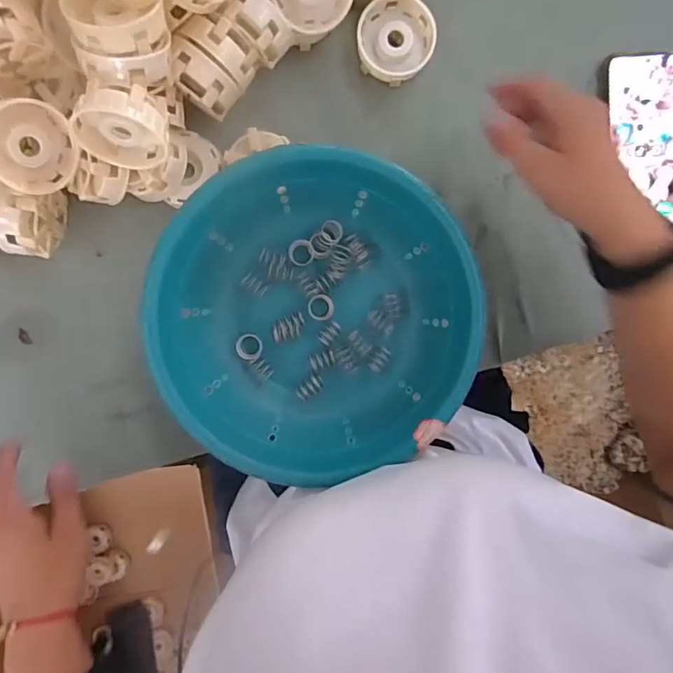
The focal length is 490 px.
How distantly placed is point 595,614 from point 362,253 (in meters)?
0.32

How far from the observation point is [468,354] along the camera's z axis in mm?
405

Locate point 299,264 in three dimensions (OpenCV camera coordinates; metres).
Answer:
(-0.034, -0.065, 0.449)

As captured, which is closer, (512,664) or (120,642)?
(512,664)

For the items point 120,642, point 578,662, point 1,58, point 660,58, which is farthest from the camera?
point 660,58

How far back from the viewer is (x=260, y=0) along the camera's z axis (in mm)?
388

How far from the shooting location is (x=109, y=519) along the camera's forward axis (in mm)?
1177

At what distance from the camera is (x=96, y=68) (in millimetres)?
344

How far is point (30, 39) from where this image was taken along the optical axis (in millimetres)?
343

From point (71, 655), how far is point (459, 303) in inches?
15.23

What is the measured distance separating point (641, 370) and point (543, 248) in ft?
0.52

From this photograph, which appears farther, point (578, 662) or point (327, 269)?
point (327, 269)

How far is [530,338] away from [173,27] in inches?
16.28

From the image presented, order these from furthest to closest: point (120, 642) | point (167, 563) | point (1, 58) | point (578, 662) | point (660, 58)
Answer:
point (167, 563)
point (660, 58)
point (120, 642)
point (1, 58)
point (578, 662)

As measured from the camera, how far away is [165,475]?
122.4 cm

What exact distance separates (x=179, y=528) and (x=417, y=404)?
0.98m

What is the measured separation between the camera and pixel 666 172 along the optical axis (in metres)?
0.48

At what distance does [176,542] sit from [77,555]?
2.959 feet

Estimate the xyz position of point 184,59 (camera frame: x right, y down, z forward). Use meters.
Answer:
(-0.120, -0.218, 0.389)

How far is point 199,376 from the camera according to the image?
16.57 inches

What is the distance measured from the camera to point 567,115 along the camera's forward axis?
32.4 centimetres

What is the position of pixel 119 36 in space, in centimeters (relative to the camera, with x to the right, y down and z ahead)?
(-14.5, -20.1, 33.1)

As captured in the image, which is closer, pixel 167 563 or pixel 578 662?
pixel 578 662
